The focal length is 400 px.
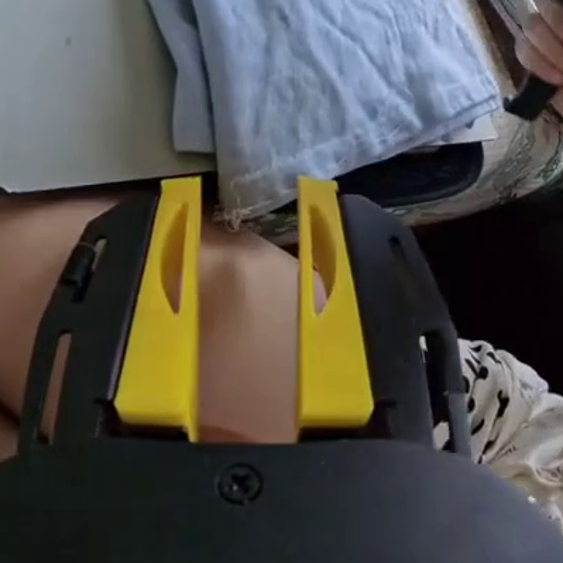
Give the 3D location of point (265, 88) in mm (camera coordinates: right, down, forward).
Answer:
(-9, -130, 247)

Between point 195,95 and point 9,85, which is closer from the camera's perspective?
point 9,85

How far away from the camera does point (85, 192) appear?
19.3 centimetres

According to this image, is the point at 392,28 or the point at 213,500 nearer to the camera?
the point at 213,500

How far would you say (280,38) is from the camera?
0.802 ft

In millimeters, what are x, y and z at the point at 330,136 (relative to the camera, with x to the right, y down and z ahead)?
(38, -107, 281)

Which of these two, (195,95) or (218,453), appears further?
(195,95)

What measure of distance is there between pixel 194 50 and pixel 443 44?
0.273 m

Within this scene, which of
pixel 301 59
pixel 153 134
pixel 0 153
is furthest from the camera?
pixel 301 59

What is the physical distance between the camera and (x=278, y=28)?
0.243 metres

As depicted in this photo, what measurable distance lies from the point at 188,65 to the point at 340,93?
0.393 ft

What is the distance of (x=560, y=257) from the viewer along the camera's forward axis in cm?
99.4

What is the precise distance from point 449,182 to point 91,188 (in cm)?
43.1

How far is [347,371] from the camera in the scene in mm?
76

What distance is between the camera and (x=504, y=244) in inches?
45.00

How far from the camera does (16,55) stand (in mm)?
165

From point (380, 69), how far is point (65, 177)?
0.263m

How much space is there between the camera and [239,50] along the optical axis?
0.753ft

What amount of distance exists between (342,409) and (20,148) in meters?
0.194

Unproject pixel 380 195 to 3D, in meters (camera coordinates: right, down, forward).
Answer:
(0.105, -0.087, 0.405)

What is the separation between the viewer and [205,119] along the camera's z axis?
0.752 feet

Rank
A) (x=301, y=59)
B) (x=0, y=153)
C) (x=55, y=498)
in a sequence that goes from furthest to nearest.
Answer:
1. (x=301, y=59)
2. (x=0, y=153)
3. (x=55, y=498)

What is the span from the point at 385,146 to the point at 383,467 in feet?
1.002
